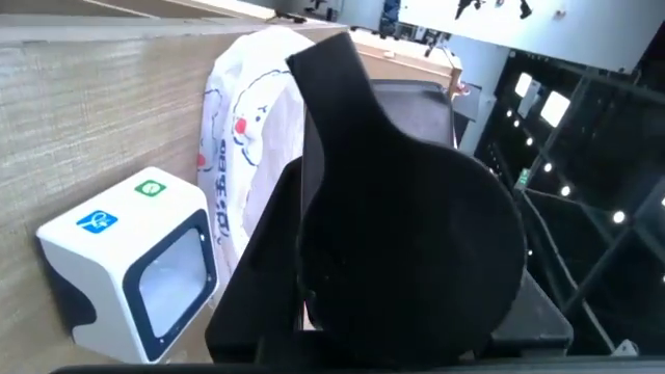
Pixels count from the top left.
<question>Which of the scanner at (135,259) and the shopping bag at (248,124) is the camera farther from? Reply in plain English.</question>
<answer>From the camera's viewpoint, the farther of the scanner at (135,259) and the shopping bag at (248,124) is the shopping bag.</answer>
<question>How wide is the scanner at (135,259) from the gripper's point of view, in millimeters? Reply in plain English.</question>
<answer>Side to side, the width of the scanner at (135,259) is about 98 mm.</answer>
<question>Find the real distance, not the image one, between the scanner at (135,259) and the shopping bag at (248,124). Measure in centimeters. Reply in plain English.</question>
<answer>The scanner at (135,259) and the shopping bag at (248,124) are 14.3 cm apart.</answer>
